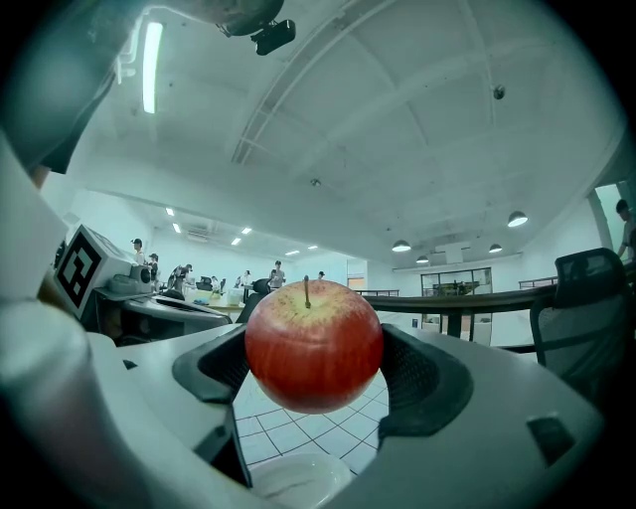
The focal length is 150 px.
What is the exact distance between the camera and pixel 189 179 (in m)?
2.124

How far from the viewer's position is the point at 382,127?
1970mm

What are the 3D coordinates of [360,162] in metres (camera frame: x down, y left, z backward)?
(-1.848, -0.926, -2.781)

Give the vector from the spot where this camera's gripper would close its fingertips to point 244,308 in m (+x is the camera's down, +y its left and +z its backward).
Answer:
(0.591, 0.786, -1.426)

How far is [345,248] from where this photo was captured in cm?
439.0

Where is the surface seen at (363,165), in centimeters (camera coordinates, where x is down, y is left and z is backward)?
(-182.4, -100.9, -284.9)

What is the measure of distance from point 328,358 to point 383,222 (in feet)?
17.925

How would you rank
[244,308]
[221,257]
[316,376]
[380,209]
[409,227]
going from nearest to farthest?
[316,376] < [244,308] < [380,209] < [409,227] < [221,257]

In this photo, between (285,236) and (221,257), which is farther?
(221,257)

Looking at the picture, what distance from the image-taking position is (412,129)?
1.859 metres

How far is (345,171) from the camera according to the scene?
3.067 meters

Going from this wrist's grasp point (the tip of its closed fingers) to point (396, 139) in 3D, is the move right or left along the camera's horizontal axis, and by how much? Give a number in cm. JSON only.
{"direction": "right", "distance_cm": 144.9}

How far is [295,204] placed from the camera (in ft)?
11.255

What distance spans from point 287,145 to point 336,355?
320.1cm

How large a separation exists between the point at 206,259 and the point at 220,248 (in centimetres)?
73.0

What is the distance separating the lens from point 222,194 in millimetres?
2511

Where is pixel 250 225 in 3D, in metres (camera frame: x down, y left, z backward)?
(-0.532, 1.311, -2.874)

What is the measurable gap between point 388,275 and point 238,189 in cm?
624.9

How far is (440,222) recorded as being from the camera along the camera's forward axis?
413.4cm

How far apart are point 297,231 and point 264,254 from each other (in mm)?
3029

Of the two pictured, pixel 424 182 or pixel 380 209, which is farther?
pixel 380 209

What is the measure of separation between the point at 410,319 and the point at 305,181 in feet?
26.395

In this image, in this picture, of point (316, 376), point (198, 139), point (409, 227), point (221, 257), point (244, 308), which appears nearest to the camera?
point (316, 376)

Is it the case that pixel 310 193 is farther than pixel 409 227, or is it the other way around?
pixel 409 227

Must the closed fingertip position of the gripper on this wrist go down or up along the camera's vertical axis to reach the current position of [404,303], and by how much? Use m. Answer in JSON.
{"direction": "down", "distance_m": 0.200}

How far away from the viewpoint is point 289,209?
3.356 metres

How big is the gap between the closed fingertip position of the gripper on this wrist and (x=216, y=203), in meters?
3.153
